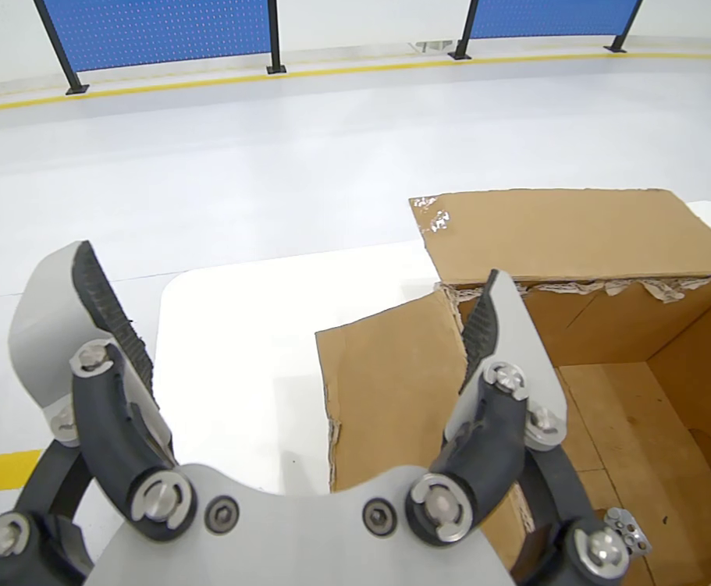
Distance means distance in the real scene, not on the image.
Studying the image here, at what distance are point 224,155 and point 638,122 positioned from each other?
2.504m

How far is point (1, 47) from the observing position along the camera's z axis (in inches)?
72.73

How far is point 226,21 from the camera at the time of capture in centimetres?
217.4

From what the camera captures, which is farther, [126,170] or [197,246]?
[126,170]

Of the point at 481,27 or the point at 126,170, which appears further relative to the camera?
the point at 481,27

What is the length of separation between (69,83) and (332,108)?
1817mm

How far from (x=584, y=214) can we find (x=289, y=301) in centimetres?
34.0

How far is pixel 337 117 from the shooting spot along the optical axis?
7.091 feet

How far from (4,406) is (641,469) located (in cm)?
147.4

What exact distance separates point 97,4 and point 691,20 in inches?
178.43

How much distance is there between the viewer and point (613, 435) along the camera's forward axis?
1.421 ft

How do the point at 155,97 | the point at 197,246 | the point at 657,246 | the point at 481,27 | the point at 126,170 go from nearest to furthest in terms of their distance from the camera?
the point at 657,246
the point at 197,246
the point at 126,170
the point at 155,97
the point at 481,27

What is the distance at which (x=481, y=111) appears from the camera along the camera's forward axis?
232.3 centimetres

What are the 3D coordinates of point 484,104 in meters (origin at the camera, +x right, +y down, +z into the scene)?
(0.819, -1.188, 2.374)

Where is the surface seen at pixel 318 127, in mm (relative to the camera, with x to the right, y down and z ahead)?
(-208, -953, 2070)

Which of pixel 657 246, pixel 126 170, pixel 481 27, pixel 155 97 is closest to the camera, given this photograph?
pixel 657 246

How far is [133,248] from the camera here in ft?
4.619

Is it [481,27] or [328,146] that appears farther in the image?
[481,27]

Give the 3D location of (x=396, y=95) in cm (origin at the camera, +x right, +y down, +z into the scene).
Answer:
(27.9, -128.7, 238.1)

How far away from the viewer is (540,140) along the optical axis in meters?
2.160

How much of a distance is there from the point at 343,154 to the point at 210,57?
1.357 m

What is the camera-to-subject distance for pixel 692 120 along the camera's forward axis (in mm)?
2453

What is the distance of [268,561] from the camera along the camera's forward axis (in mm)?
69
